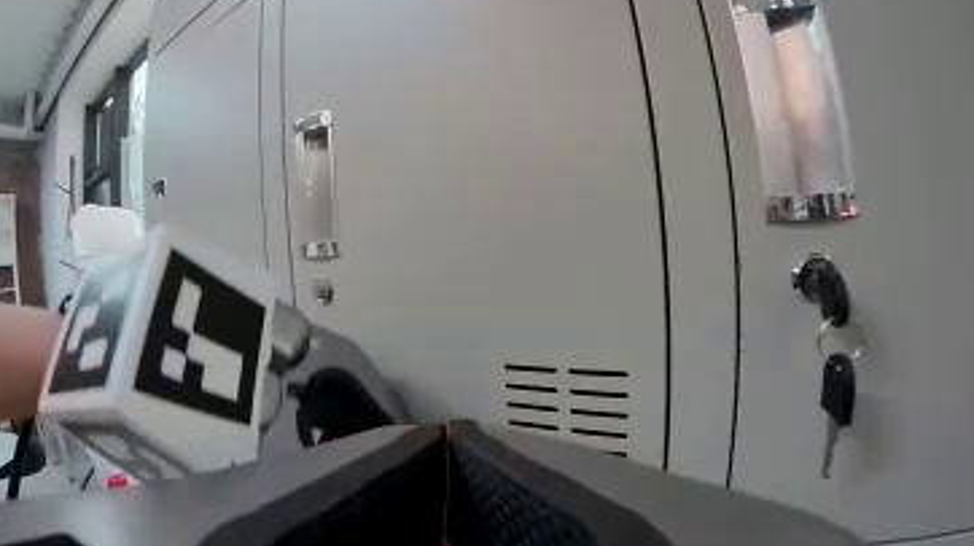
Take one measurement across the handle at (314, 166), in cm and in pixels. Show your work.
Real size: about 10.6 cm
Edges: (312, 114), (320, 259)
Size in the image = sqrt((320 - 312)^2 + (259 - 114)^2) = 145 px
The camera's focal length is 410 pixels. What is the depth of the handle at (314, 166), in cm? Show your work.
Distance = focal length * real size / size in the image = 410 * 10.6 / 145 = 30.0 cm
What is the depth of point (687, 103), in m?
0.166
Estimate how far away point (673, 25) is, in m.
0.166
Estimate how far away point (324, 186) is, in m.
0.280
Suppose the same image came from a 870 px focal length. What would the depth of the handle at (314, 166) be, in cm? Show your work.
Distance = focal length * real size / size in the image = 870 * 10.6 / 145 = 63.6 cm
